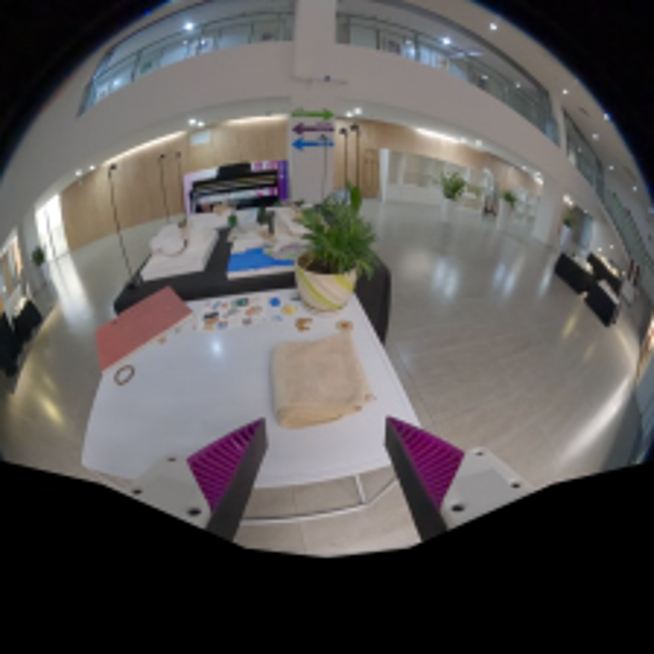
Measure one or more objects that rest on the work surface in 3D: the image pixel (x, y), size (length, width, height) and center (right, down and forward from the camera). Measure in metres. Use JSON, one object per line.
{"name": "beige folded towel", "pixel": [322, 381], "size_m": [0.210, 0.202, 0.035], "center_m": [-0.021, 0.114, 0.556]}

